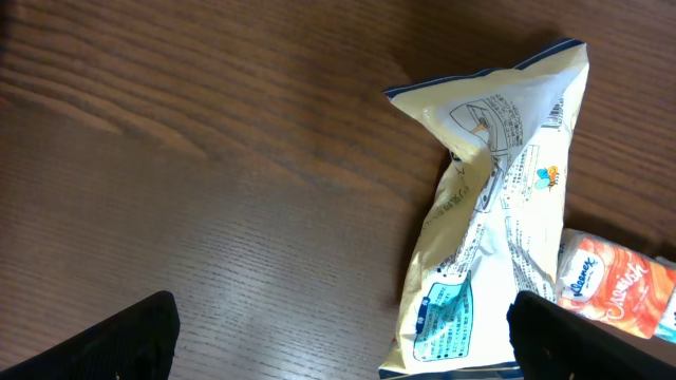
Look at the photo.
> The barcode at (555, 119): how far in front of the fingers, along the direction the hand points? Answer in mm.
126 mm
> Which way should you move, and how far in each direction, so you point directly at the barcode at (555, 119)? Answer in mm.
Right 126 mm, then up 22 mm
